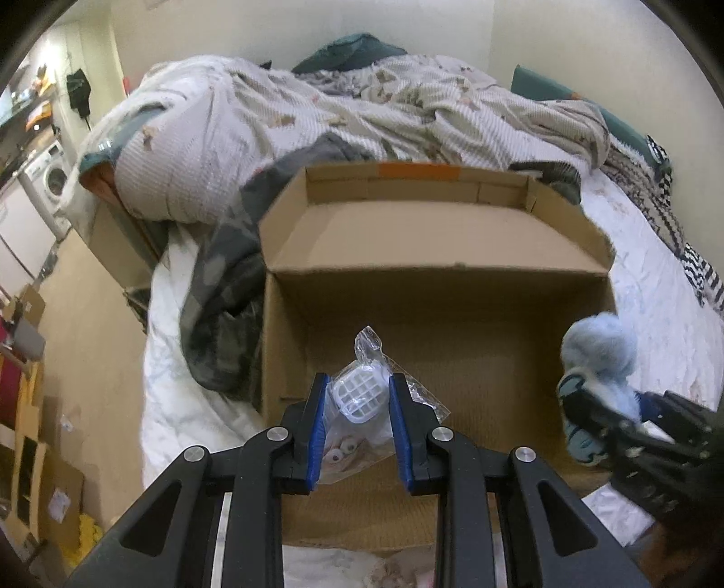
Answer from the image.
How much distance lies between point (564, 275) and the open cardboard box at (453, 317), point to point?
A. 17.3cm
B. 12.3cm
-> B. 12.3cm
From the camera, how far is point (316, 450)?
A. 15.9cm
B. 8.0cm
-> B. 8.0cm
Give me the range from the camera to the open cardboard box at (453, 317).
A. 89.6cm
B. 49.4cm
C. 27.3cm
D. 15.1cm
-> C. 27.3cm
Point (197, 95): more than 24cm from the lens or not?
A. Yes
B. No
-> A. Yes
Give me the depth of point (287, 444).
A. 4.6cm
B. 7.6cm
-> B. 7.6cm
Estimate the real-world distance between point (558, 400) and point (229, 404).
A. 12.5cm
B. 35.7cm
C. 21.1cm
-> B. 35.7cm
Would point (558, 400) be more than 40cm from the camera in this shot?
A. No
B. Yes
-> A. No
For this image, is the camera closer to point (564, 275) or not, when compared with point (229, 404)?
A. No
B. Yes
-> B. Yes
